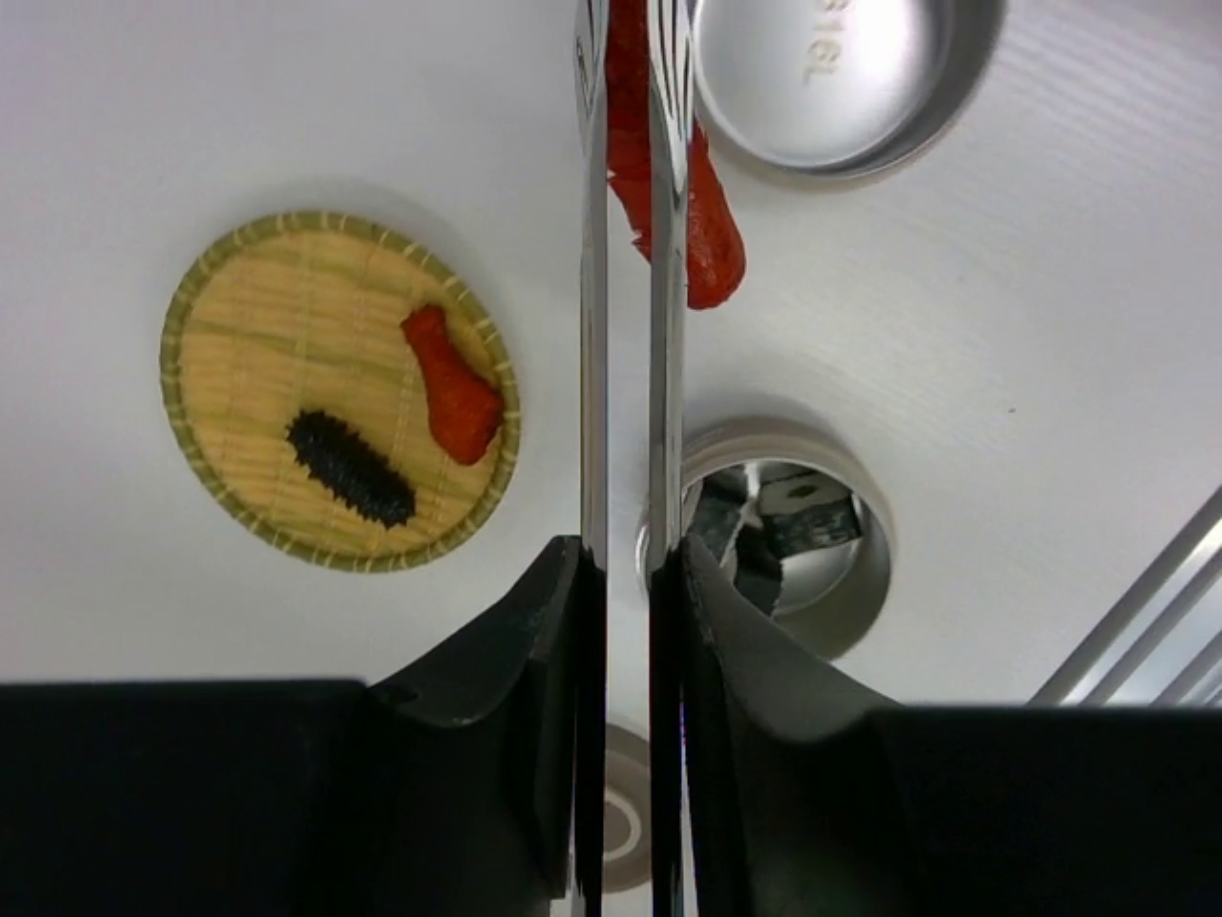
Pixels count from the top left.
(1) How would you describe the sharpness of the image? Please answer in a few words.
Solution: Slightly soft and grainy.
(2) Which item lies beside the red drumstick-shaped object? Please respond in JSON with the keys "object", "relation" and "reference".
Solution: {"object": "black spiky object", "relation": "next to", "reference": "red drumstick-shaped object"}
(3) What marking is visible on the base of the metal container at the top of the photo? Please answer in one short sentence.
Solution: The base of the metal container bears the marking "316L".
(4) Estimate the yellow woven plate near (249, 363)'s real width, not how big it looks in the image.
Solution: 17.9 centimeters
